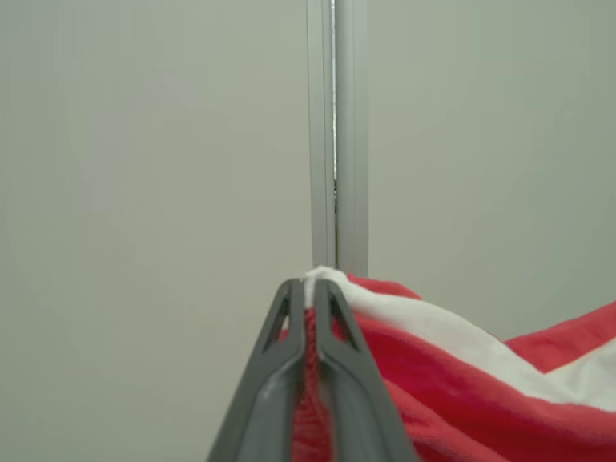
Q1. Report the depth value at the point at (155, 222). [centimeters] Round it. Leave out the unit.
A1. 42

Q2. Find the depth of the point at (74, 232). [centimeters] Round it. Leave out the unit.
A2. 39

Q3. What's the depth of the point at (62, 331) in this frame (centimeters)? Round it. Leave out the unit.
A3. 39

